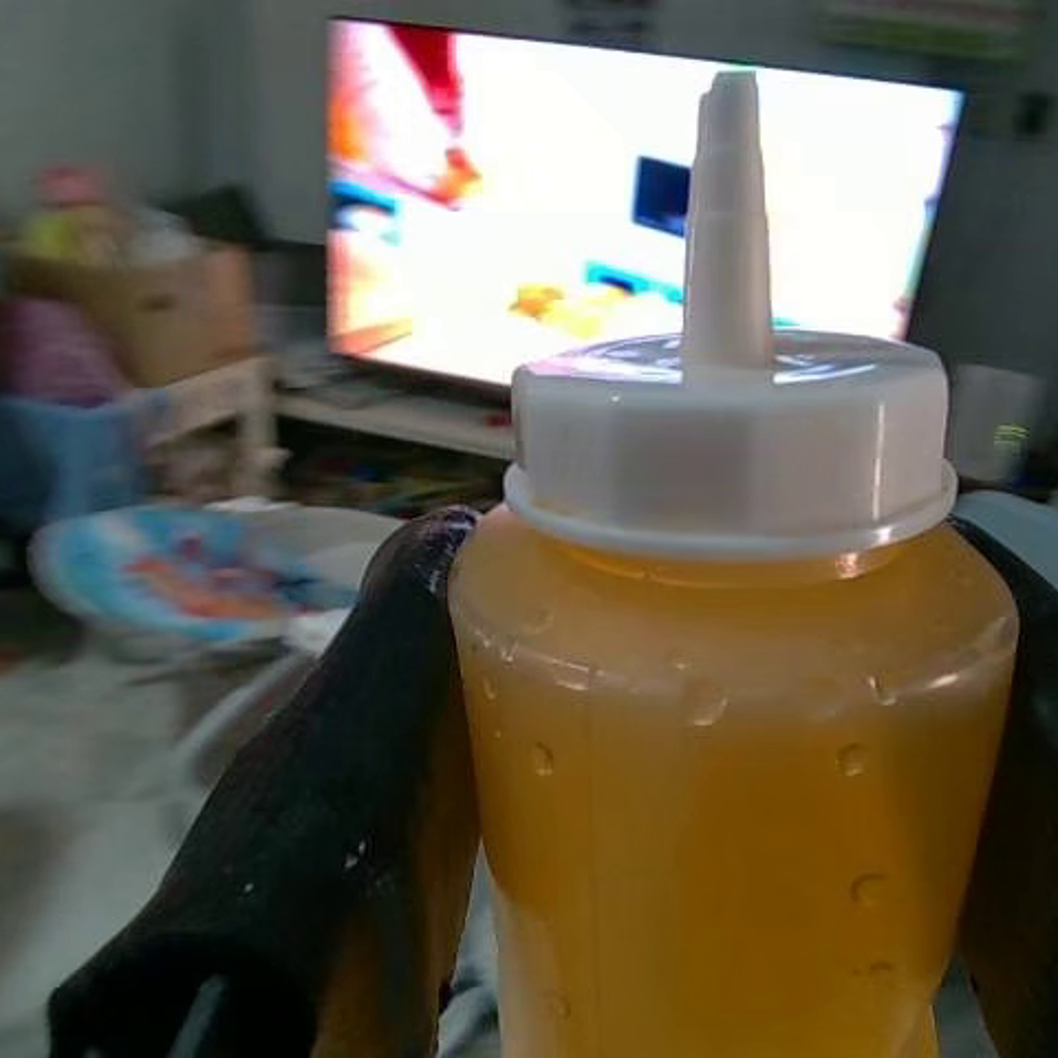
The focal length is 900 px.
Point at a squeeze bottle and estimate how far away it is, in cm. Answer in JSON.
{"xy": [763, 728], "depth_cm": 5.8}
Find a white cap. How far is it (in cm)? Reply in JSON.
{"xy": [724, 441], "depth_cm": 5.8}
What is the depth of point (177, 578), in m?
1.039
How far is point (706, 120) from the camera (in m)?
0.067
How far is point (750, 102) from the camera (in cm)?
7.3
